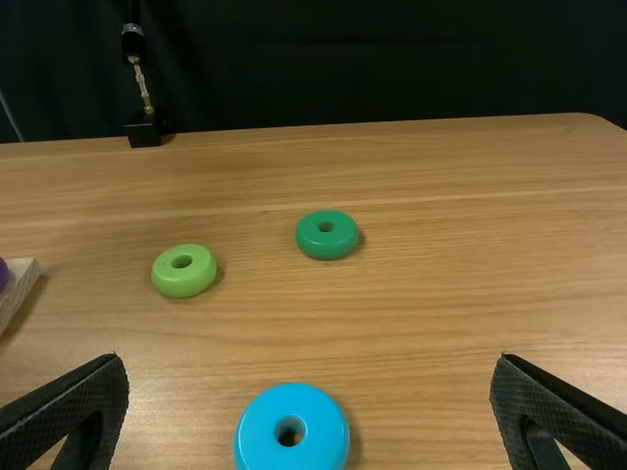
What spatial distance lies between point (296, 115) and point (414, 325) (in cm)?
52.1

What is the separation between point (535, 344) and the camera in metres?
0.264

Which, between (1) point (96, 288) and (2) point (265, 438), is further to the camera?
(1) point (96, 288)

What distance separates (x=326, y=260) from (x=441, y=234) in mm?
116

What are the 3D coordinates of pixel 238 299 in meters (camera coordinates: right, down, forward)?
(-0.056, 0.051, 0.310)

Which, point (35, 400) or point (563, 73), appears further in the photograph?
point (563, 73)

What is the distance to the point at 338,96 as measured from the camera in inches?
26.86

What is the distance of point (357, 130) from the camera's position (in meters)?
0.571

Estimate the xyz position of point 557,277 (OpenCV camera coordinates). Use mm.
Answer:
(209, 34, 314)

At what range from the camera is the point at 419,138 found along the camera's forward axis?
0.542m

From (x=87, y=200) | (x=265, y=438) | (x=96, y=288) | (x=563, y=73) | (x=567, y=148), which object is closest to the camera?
(x=265, y=438)

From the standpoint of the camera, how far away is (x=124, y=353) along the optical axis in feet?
0.895

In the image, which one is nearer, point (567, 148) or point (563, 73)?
point (567, 148)

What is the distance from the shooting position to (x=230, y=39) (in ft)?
2.076

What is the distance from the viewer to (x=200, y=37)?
0.632 meters

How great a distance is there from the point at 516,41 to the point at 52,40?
0.778m

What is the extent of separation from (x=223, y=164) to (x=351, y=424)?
1.233 ft

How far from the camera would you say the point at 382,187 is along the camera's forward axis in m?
0.439

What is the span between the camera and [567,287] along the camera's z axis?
0.999ft

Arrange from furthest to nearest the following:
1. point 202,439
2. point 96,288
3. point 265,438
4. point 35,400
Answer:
point 96,288 → point 202,439 → point 265,438 → point 35,400

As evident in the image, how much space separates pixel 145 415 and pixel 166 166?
351mm

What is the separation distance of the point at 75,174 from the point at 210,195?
20.8cm

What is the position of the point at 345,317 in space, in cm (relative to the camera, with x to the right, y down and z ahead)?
(2.9, 6.2, 29.0)
